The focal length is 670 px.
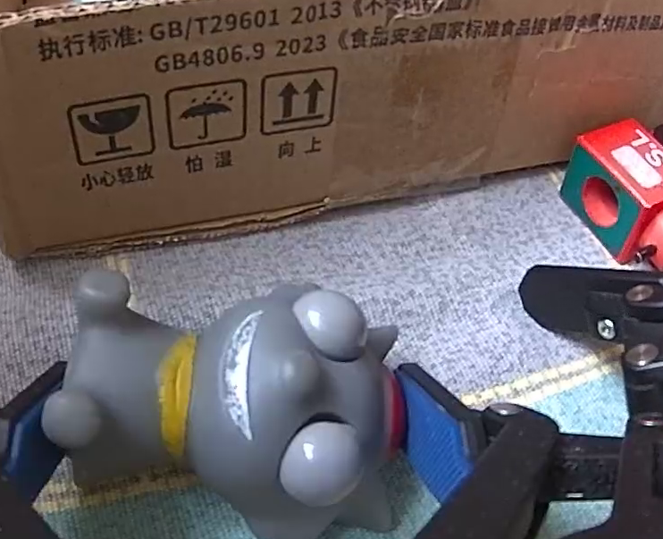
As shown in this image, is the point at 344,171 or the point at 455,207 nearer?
the point at 344,171

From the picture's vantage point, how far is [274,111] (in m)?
0.167

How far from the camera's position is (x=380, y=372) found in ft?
0.442

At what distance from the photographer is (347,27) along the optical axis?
0.509ft

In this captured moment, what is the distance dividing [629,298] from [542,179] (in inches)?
3.68

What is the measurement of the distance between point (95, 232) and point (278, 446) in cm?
9.3

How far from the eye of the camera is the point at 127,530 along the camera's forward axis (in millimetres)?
134

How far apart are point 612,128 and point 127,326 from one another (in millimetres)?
169

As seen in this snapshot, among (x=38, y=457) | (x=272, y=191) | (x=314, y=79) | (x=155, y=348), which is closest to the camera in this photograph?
(x=38, y=457)

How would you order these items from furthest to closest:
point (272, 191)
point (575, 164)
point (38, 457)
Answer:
point (575, 164) > point (272, 191) > point (38, 457)

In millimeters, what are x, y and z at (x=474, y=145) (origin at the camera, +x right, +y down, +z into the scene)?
(45, -38, 202)

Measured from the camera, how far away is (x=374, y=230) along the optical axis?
204 mm

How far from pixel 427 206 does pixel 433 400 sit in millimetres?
99

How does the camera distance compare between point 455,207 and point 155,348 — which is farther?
point 455,207

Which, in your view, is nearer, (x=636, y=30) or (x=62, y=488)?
(x=62, y=488)

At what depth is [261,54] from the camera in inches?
6.02

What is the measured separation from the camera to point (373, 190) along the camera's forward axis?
0.203 meters

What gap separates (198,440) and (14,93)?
3.45 inches

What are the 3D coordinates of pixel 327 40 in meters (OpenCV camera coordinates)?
(0.000, -0.055, 0.156)

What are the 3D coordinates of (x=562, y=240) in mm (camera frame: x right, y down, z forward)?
(76, -8, 210)

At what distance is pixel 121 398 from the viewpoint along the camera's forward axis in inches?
4.67

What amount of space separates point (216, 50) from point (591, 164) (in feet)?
0.413

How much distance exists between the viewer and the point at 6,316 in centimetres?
16.5
